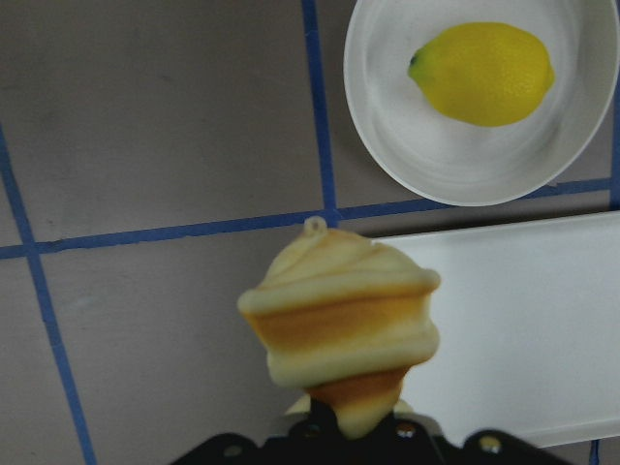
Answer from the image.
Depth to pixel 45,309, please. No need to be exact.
~37 centimeters
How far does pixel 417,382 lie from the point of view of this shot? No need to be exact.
~41 centimeters
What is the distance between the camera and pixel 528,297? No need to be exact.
~39 centimeters
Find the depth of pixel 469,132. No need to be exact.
~35 centimeters
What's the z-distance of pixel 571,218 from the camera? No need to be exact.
~37 centimeters
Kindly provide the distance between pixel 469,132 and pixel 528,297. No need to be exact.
~16 centimeters
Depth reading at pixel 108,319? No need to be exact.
~37 centimeters
